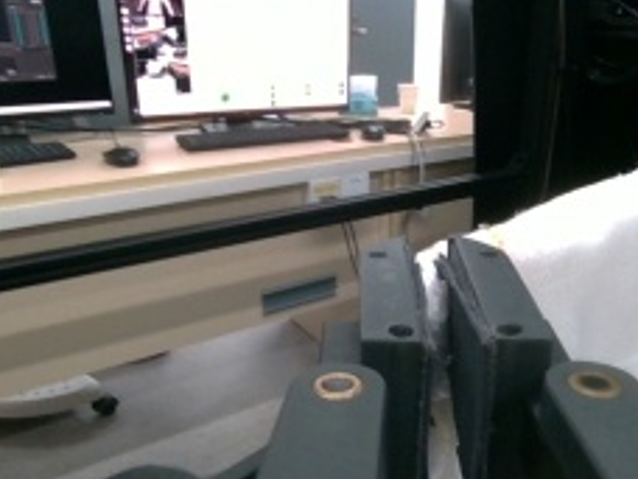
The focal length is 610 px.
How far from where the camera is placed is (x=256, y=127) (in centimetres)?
164.5

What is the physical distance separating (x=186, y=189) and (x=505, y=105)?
0.71 meters

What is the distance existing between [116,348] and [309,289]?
1.574ft

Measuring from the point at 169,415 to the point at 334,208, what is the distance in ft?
3.01

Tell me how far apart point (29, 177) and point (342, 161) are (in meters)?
0.67

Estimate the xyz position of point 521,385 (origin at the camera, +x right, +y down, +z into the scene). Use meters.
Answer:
(0.022, 0.015, 0.063)

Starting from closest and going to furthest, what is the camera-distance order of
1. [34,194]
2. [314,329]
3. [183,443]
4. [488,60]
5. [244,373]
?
[34,194] < [488,60] < [183,443] < [244,373] < [314,329]

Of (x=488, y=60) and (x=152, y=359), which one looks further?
(x=152, y=359)

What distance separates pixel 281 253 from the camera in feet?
4.90

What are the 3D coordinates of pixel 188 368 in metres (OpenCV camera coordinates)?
(-0.403, 0.403, 1.925)

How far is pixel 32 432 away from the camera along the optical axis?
166.1 centimetres

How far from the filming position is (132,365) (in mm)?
1957

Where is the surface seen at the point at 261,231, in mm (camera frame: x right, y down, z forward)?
(-95, -14, 1046)

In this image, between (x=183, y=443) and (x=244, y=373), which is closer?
(x=183, y=443)

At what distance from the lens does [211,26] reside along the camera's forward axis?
1.56 m

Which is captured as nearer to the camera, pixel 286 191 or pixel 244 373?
pixel 286 191

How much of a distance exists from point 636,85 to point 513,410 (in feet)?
4.71

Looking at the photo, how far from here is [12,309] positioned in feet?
4.03

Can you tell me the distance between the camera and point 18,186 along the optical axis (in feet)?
3.90

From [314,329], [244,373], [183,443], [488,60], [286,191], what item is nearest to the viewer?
[488,60]

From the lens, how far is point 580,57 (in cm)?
127.7

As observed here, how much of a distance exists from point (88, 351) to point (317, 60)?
3.130 feet

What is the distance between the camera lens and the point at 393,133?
1656 millimetres
